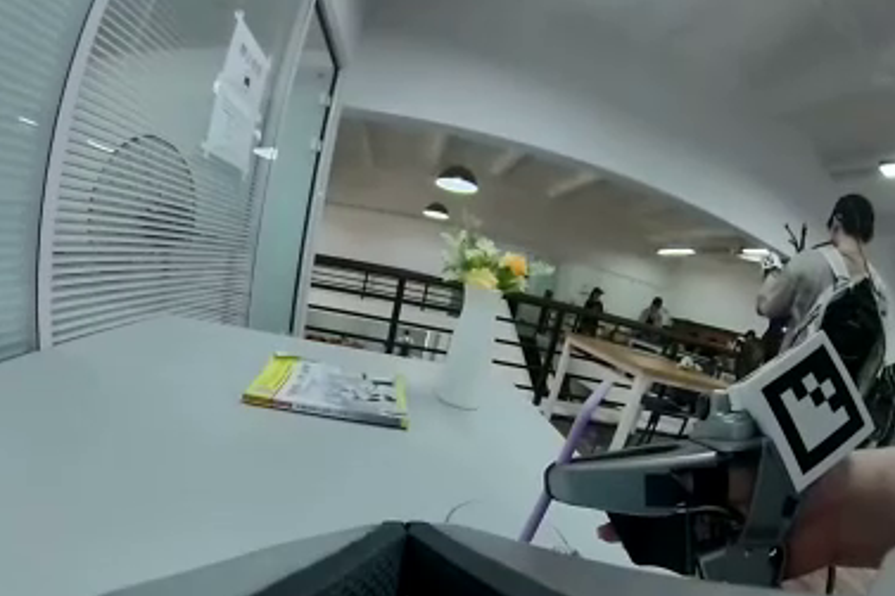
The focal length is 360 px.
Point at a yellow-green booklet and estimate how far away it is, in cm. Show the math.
Pixel: (293, 383)
Edges: (258, 378), (405, 402)
Size in pixels = √((405 - 258)² + (402 - 378)²) = 149 px
Physical size ≈ 25.7 cm
Distance = focal length × physical size / size in pixels = 360 × 25.7 / 149 = 62.1 cm
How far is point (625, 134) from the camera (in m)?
2.400
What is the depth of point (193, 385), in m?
0.532
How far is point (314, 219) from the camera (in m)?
2.461
